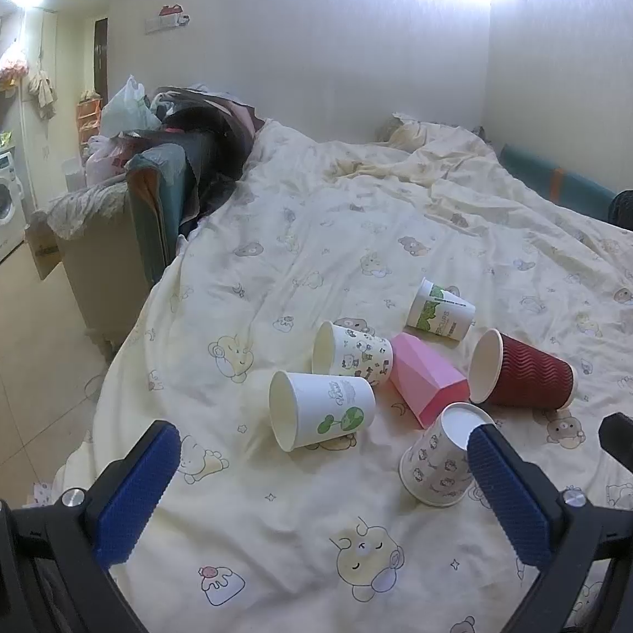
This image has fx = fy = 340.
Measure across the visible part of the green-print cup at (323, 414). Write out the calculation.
Physical size ≈ 5.7 cm
Edge pixels: (312, 374), (331, 438)
Apparent size = √((331 - 312)² + (438 - 374)²) = 67 px
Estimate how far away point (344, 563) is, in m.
0.197
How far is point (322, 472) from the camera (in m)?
0.268
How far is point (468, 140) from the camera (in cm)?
124.5
